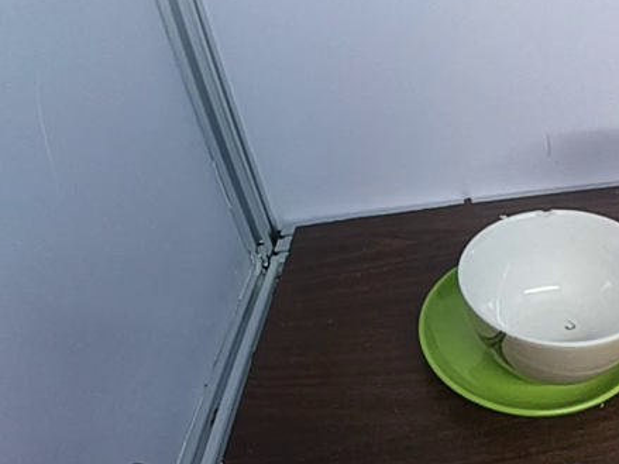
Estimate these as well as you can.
What distance is the spot at [179, 353] from the camera at, in centimetres?

35.3

What distance is the spot at [114, 45] from the camera at, in centimetres?

32.2

What distance is the spot at [370, 416] from the camera at, in centimetres?

26.8

What distance is the spot at [443, 64] from the camera at, in centimetres?

41.0

What distance is the spot at [89, 184] from the camera at, in centimetres?

28.5

